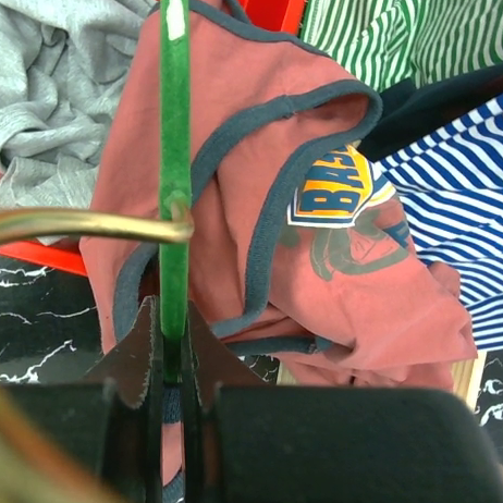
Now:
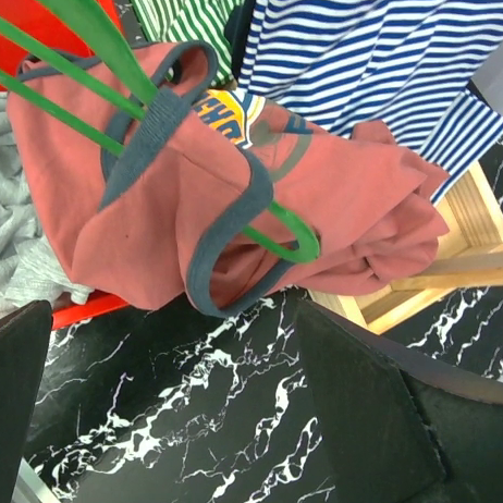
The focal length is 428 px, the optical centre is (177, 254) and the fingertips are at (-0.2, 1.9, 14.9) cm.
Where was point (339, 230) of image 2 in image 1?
[369, 354]
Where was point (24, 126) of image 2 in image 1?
[151, 54]
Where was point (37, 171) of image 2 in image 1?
[133, 108]
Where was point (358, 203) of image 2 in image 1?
[401, 339]
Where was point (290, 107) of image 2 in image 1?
[404, 209]
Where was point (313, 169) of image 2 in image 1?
[387, 284]
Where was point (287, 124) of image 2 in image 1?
[393, 226]
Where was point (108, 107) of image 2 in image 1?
[248, 93]
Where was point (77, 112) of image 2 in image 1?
[212, 81]
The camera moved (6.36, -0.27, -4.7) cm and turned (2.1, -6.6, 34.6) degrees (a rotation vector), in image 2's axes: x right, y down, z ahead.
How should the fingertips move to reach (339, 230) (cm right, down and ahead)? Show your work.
In image 1: (369, 354)
Lens distortion: small
Corrected for the turn = (369, 354) rotated by (-2.1, 6.6, -34.6) degrees = (460, 226)
Disparity in x = 460 - 339 = 121 px
Pixels from centre = 460 - 177 = 283 px
Depth = (focal length * move right - pixels from centre * move ahead) / disparity = (428 * 6.36 - 283 * (-4.7)) / 121 = (2722.08 - (-1330.1)) / 121 = 4052.18 / 121 = 33.5 cm
Right of the camera = (x - centre x) * depth / focal length = (339 - 177) * 33.5 / 428 = 12.7 cm
Down from the camera = (y - centre y) * depth / focal length = (230 - 254) * 33.5 / 428 = -1.9 cm
From the fingertips = (right, down, depth) - fingertips = (12.7, -1.9, 33.5) - (-0.2, 1.9, 14.9) = (12.9, -3.8, 18.6) cm
Between the fingers? no
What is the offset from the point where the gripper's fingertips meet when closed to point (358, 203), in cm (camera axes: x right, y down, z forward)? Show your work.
In image 1: (401, 339)
Lens distortion: small
Corrected for the turn = (401, 339) rotated by (-2.1, 6.6, -34.6) degrees = (481, 192)
Disparity in x = 481 - 358 = 123 px
Pixels from centre = 481 - 177 = 304 px
Depth = (focal length * move right - pixels from centre * move ahead) / disparity = (428 * 6.36 - 304 * (-4.7)) / 123 = (2722.08 - (-1428.8)) / 123 = 4150.88 / 123 = 33.7 cm
Right of the camera = (x - centre x) * depth / focal length = (358 - 177) * 33.7 / 428 = 14.3 cm
Down from the camera = (y - centre y) * depth / focal length = (203 - 254) * 33.7 / 428 = -4.0 cm
From the fingertips = (right, down, depth) - fingertips = (14.3, -4.0, 33.7) - (-0.2, 1.9, 14.9) = (14.5, -5.9, 18.8) cm
Between the fingers? no
